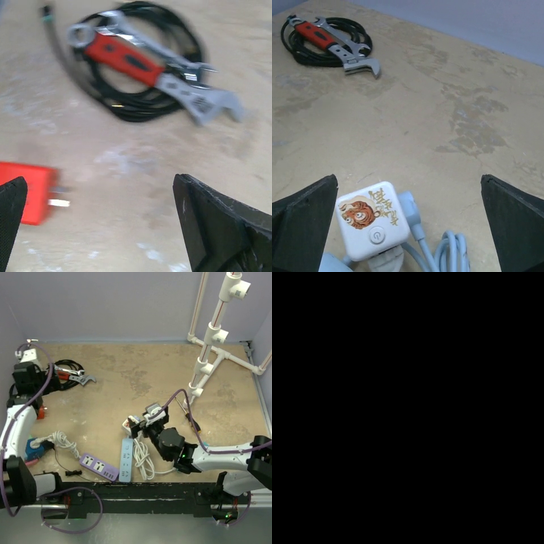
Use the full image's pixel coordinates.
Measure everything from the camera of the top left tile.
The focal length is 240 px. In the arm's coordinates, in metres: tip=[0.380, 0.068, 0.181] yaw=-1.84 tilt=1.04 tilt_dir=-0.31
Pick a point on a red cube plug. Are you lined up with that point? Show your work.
Red cube plug: pixel (37, 194)
Spot straight below the gripper: (100, 182)
Error right in the picture: about -0.065 m
Error up in the picture: about -0.013 m
Picture right, in the arm's axes = (cos(yaw), sin(yaw)) = (cos(-1.84), sin(-1.84)) = (-0.266, -0.964)
Picture up, in the arm's axes = (-sin(yaw), cos(yaw)) = (0.964, -0.266)
Move = error right * picture right + error up * picture up = -0.065 * (-0.266, -0.964) + (-0.013) * (0.964, -0.266) = (0.005, 0.066) m
New position = tip + move = (0.380, 0.068) + (0.005, 0.066) = (0.385, 0.134) m
Length of the move = sqrt(0.005^2 + 0.066^2) = 0.066 m
Lined up (within 0.02 m)? 0.066 >= 0.02, so no
